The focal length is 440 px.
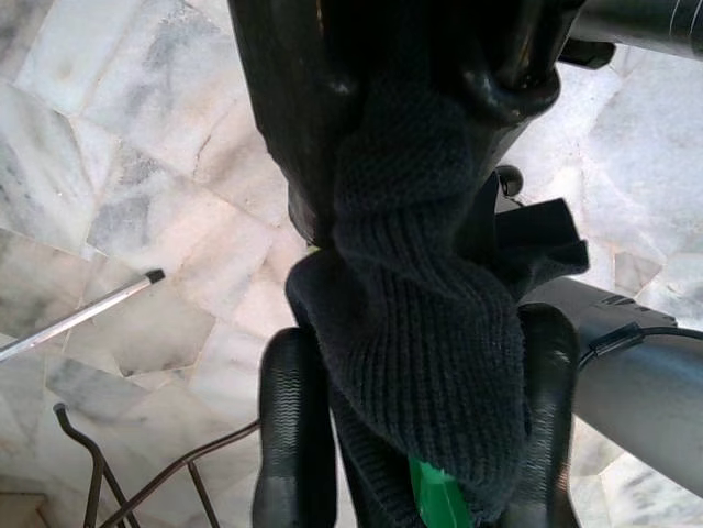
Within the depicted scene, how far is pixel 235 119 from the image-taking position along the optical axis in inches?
31.31

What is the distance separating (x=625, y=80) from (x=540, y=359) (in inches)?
32.20

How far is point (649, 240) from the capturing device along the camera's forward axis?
81.7 cm

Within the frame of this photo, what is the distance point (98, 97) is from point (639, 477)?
1491mm

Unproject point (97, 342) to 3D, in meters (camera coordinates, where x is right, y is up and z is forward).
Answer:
(-0.600, -0.167, 1.028)

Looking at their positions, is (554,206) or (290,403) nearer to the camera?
(290,403)

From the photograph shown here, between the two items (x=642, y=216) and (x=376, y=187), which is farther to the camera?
(x=642, y=216)

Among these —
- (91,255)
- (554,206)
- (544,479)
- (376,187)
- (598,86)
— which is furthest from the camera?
(91,255)

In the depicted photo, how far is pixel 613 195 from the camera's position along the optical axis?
788 millimetres

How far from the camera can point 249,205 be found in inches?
33.86

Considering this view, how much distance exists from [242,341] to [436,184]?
0.992 m

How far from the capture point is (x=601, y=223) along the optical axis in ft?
2.675

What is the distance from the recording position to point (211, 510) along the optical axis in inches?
38.89

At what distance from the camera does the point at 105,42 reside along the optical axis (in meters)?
0.758

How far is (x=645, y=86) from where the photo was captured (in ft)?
2.324

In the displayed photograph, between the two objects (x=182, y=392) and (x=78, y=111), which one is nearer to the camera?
(x=78, y=111)

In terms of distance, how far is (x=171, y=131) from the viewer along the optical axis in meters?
0.811

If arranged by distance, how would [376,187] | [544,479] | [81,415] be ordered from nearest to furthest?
[376,187] < [544,479] < [81,415]

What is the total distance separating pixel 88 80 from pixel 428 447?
95.0 cm

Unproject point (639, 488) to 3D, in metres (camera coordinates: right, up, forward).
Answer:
(0.736, -0.553, 1.104)

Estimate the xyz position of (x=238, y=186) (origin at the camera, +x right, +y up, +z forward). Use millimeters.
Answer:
(-217, 165, 846)

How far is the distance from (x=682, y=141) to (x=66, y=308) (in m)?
1.280
